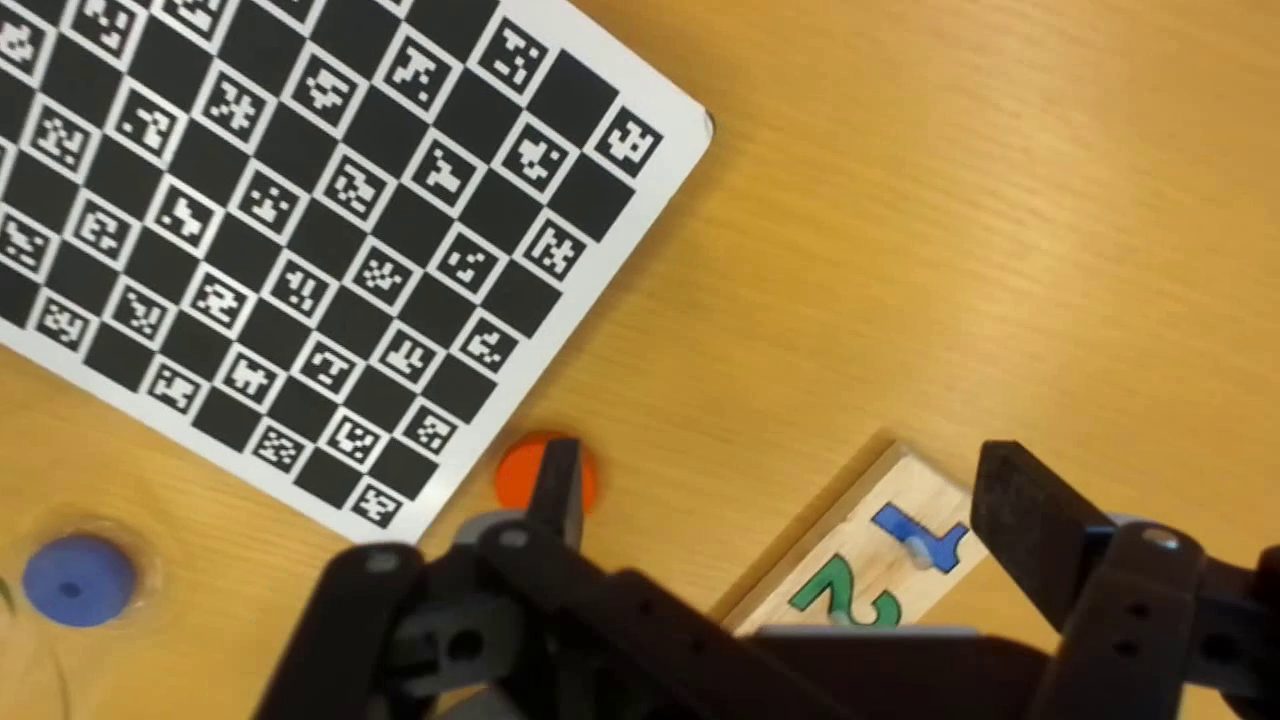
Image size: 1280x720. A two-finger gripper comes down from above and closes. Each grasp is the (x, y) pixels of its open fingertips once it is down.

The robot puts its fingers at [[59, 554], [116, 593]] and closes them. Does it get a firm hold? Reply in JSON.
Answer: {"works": false, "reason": "too_narrow"}

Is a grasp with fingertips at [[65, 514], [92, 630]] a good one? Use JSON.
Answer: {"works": true}

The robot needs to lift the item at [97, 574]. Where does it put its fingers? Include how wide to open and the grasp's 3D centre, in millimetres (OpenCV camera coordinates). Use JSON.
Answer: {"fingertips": [[23, 523], [149, 622]], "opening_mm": 59, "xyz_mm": [-218, 82, 288]}

